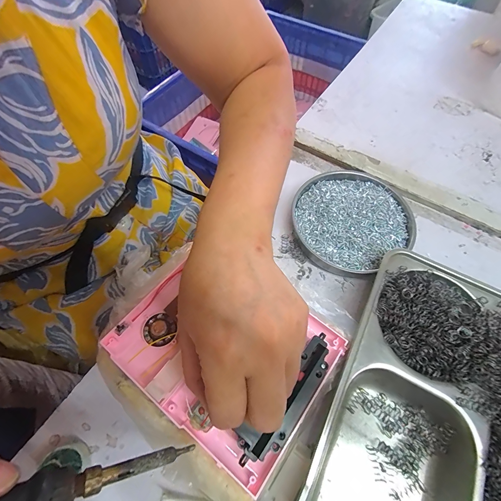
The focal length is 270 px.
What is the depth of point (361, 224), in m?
0.31
